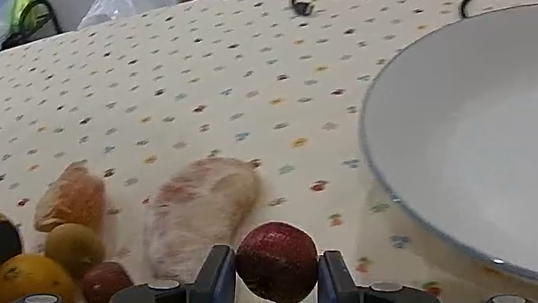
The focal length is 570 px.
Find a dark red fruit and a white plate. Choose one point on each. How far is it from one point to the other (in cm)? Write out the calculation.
Dark red fruit: pixel (274, 259), depth ≈ 12.9 cm
White plate: pixel (502, 129), depth ≈ 25.5 cm
Offset across the image ≈ 11.0 cm
Depth offset = 25.5 − 12.9 = 12.6 cm
Distance = √(offset across the image² + depth offset²) = √(11.0² + 12.6²) = 16.7 cm
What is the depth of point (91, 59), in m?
0.478
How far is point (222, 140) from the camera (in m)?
0.316
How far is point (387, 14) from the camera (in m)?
0.413
